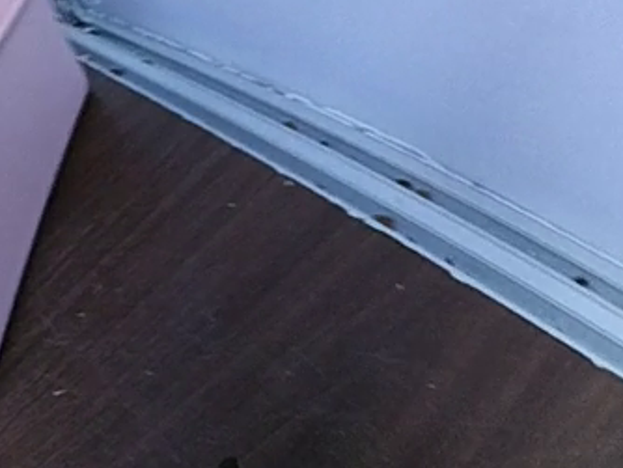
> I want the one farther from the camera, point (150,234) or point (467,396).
point (150,234)
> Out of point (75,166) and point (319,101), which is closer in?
point (75,166)
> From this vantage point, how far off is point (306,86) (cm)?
36.0
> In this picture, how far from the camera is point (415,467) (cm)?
18.9
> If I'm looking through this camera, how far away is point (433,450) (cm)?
19.1
